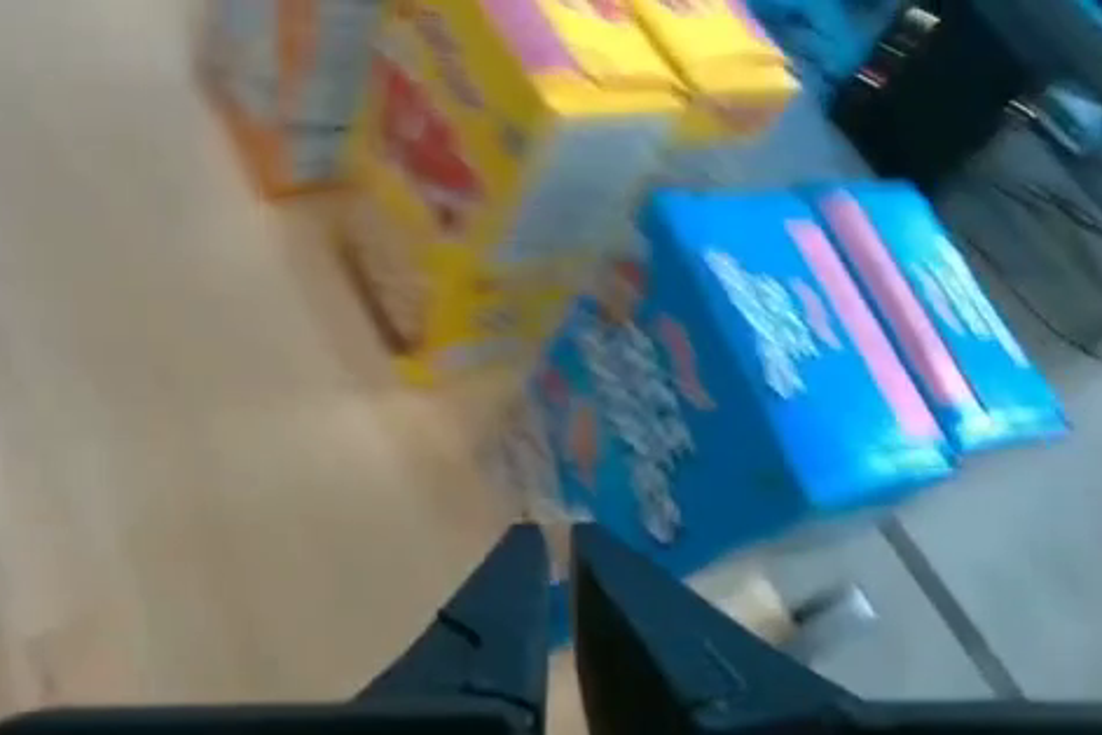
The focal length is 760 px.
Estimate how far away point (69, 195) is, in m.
0.249
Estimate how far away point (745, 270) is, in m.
0.154
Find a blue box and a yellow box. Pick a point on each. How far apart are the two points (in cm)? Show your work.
Blue box: at (990, 399), depth ≈ 16.0 cm
Yellow box: at (518, 118), depth ≈ 16.5 cm
Gap across the image ≈ 11.8 cm
Depth gap = 16.5 - 16.0 = 0.5 cm
Distance = sqrt(gap across the image^2 + depth gap^2) = sqrt(11.8^2 + 0.5^2) = 11.8 cm
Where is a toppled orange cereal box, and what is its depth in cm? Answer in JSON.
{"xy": [288, 50], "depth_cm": 23.1}
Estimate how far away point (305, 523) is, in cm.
22.3
